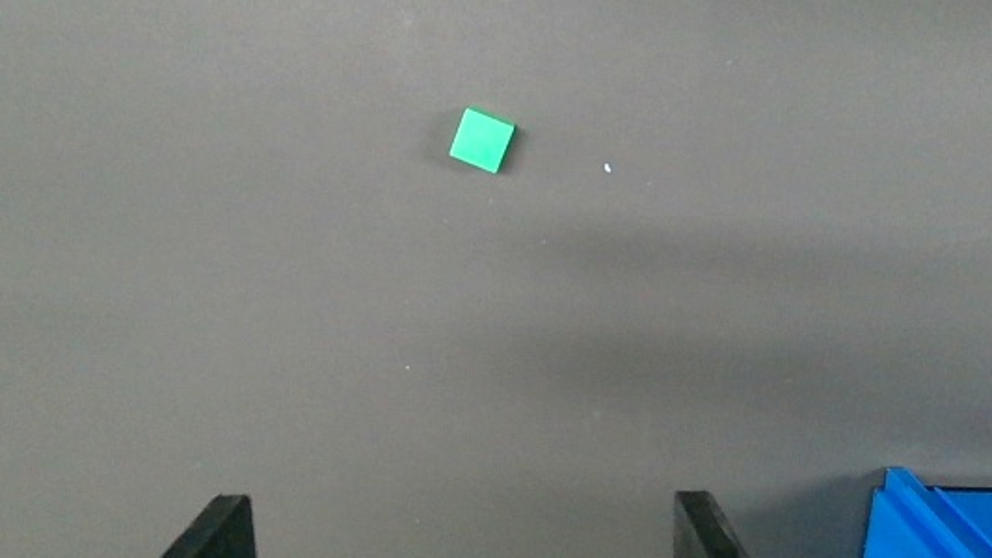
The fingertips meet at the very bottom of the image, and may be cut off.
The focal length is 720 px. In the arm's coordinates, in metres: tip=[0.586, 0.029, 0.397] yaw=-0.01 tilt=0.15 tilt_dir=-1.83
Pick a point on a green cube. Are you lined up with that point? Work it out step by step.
Green cube: pixel (482, 138)
Spot straight below the gripper: (518, 226)
Offset right in the image ~ -0.023 m
Offset up in the image ~ 0.068 m
Image right, in the arm's axes = (cos(yaw), sin(yaw)) = (cos(-0.01), sin(-0.01)) = (1.000, -0.010)
Image up, in the arm's axes = (-sin(yaw), cos(yaw)) = (0.010, 1.000)
Move = offset right * image right + offset up * image up = -0.023 * (1.000, -0.010) + 0.068 * (0.010, 1.000) = (-0.022, 0.068) m
New position = tip + move = (0.586, 0.029) + (-0.022, 0.068) = (0.564, 0.097) m
Length of the move = sqrt((-0.022)**2 + 0.068**2) = 0.071 m
Lined up (within 0.02 m)? 0.071 >= 0.02, so no
